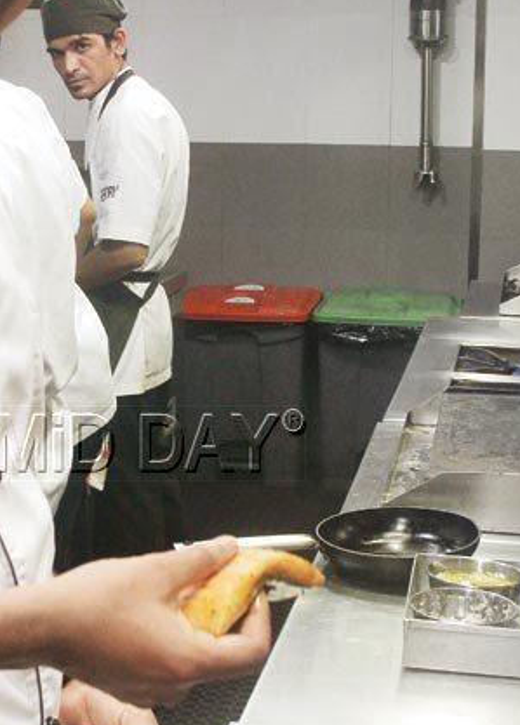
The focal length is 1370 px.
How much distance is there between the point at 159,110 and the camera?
4.74 metres

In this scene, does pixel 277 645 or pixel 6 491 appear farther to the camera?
pixel 277 645

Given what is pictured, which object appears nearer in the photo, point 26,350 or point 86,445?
point 26,350

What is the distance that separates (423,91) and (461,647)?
480 centimetres

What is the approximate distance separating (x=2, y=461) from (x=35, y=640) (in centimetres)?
40

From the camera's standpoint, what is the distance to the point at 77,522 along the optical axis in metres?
4.34

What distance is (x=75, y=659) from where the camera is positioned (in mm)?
1055

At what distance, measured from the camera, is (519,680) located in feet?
5.80

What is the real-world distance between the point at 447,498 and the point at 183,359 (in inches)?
149

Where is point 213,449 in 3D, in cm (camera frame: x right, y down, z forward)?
(-21, 39, 612)

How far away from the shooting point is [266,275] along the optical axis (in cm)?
661

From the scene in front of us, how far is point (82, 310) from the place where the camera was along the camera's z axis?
3.42 meters

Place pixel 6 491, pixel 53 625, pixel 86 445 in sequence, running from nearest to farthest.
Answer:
pixel 53 625, pixel 6 491, pixel 86 445

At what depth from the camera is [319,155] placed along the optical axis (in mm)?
6459

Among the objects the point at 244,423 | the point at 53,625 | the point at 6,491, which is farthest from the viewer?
the point at 244,423

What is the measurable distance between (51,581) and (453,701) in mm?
780

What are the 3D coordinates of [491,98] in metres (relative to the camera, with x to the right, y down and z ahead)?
(1.02, -1.17, 6.28)

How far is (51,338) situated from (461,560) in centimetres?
72

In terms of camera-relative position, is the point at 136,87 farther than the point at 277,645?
Yes

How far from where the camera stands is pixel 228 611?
1158mm

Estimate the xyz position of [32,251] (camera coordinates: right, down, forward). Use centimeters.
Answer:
(-27, -13, 164)

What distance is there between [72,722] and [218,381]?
458 cm

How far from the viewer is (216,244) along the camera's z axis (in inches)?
260
